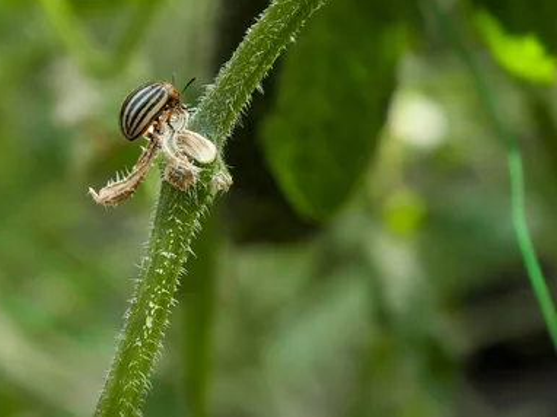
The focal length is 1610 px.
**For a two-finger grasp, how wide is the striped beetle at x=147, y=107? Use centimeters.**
0.6 cm.

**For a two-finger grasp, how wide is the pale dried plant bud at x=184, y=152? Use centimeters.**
0.7 cm.

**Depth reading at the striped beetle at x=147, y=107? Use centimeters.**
23.6 cm.

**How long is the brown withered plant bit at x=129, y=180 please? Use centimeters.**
1.2 cm.

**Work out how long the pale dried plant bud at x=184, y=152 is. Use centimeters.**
1.0 cm.

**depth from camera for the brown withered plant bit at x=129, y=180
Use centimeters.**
21.9 cm.

